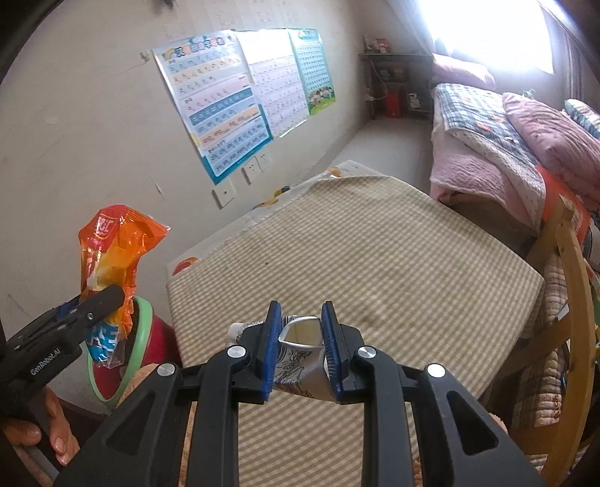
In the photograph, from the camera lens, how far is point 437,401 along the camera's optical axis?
0.154 feet

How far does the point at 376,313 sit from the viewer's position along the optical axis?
0.943 feet

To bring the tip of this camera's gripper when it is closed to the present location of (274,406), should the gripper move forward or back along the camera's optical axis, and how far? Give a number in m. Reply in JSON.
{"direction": "forward", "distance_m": 0.105}

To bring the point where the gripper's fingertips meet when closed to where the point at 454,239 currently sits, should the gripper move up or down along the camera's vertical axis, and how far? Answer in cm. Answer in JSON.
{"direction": "up", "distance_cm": 5.8}

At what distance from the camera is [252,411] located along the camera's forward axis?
0.233m

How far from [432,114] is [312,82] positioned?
140.3 cm

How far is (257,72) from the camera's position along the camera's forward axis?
2.543ft

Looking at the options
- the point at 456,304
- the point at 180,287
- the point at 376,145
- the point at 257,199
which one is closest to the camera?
the point at 456,304

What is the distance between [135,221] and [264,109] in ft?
3.153

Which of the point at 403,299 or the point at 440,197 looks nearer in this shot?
the point at 403,299

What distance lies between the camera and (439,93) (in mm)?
1062

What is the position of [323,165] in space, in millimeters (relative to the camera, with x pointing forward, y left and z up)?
(1459, -156, 576)

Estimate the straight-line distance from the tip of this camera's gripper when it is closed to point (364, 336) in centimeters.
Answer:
17.7

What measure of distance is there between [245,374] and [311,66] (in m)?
1.530

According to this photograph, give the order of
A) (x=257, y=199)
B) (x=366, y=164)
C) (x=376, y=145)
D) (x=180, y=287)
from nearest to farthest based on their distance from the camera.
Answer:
(x=180, y=287) → (x=257, y=199) → (x=366, y=164) → (x=376, y=145)

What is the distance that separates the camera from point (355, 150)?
160.0cm

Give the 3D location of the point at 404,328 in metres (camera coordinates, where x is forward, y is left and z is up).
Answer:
(0.262, -0.132, -0.097)

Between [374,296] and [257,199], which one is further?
[257,199]

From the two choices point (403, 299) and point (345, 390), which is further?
point (403, 299)

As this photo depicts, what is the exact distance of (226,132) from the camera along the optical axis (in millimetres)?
770

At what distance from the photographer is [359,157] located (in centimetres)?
150.3

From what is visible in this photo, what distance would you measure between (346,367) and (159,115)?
78.9cm

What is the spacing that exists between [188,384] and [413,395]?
76 mm

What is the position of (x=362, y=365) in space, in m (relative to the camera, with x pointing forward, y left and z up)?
(0.070, -0.021, -0.038)

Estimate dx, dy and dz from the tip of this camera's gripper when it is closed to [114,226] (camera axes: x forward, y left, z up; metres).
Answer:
(0.015, 0.154, 0.058)

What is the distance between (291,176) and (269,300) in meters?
0.975

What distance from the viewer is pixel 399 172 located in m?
1.298
